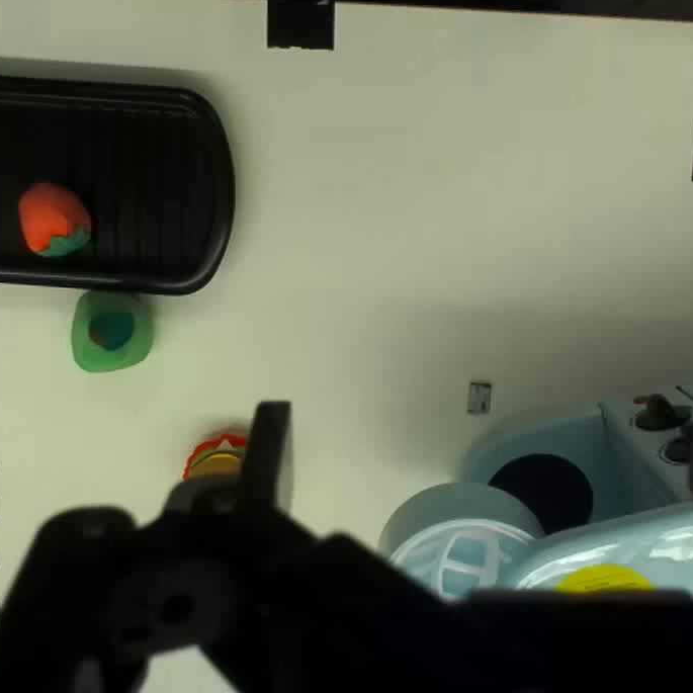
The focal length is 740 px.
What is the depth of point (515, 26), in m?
0.54
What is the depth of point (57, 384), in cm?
62.4
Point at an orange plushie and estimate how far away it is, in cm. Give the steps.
Position in the image: (52, 210)
Endpoints: (55, 184), (55, 256)
Apparent size = 256 - 184 = 72 px
Physical size: about 5.4 cm
Depth = focal length * physical size / apparent size = 740 * 5.4 / 72 = 55.5 cm
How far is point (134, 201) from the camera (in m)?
0.57
